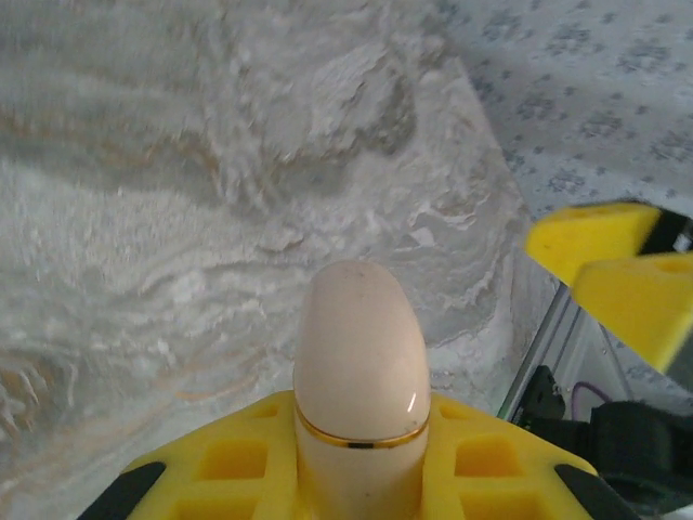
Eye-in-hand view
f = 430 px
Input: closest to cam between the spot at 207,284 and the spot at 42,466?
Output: Comparing the spot at 207,284 with the spot at 42,466, the nearer to the camera is the spot at 42,466.
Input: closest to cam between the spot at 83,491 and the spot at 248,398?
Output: Comparing the spot at 83,491 with the spot at 248,398, the nearer to the camera is the spot at 83,491.
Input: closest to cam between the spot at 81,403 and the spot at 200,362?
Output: Comparing the spot at 81,403 with the spot at 200,362, the nearer to the camera is the spot at 81,403.
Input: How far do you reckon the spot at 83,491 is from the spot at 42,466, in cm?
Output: The distance of the spot at 83,491 from the spot at 42,466 is about 2.3 centimeters.
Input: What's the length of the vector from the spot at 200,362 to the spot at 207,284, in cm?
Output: As the crow flies, the spot at 200,362 to the spot at 207,284 is 4.8 centimeters.
